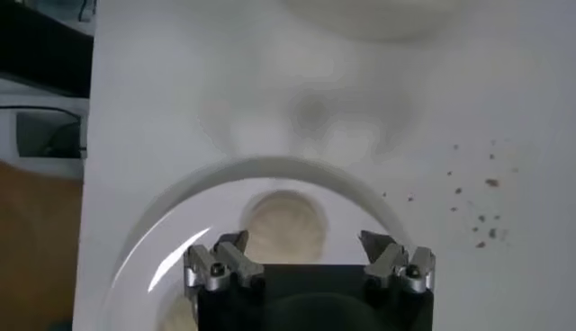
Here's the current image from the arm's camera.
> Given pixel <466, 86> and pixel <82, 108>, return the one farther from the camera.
pixel <82, 108>
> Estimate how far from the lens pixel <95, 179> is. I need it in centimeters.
30.8
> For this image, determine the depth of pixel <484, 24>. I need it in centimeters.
34.0
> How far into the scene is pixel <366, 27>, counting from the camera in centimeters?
33.4
